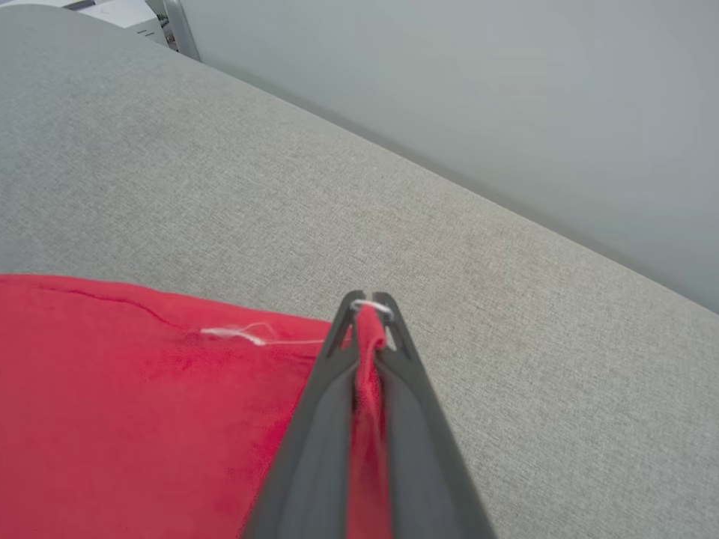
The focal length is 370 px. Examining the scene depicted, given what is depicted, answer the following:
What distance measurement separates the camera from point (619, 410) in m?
0.223

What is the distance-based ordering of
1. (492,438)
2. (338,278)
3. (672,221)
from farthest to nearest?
(672,221), (338,278), (492,438)

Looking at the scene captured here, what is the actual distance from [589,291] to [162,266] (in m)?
0.293

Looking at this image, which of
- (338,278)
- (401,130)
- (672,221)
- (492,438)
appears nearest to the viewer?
(492,438)

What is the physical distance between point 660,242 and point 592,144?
0.471 feet

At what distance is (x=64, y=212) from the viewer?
0.818 feet

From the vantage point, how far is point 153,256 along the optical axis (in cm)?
23.9

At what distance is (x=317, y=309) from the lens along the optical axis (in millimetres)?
232

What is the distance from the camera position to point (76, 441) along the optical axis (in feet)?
0.573

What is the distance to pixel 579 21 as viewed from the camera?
0.976 feet

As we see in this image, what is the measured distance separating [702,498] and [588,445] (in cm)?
7.3

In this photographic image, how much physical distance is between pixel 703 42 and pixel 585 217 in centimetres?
20.7

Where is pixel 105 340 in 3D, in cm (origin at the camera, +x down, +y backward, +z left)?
(4.0, -20.3, 14.4)

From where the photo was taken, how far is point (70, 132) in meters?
0.283

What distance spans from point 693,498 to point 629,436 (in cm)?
4.7

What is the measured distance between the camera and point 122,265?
0.235 metres

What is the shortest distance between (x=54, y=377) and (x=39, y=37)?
0.353 metres

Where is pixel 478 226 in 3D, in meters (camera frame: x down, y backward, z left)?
(-0.032, -0.278, -0.089)

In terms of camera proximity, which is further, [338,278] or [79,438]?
[338,278]

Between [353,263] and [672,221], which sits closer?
[353,263]

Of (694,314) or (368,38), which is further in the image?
(368,38)

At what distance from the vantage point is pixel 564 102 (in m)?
0.352

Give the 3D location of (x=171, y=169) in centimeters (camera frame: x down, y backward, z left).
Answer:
(-7.5, -27.2, 14.2)
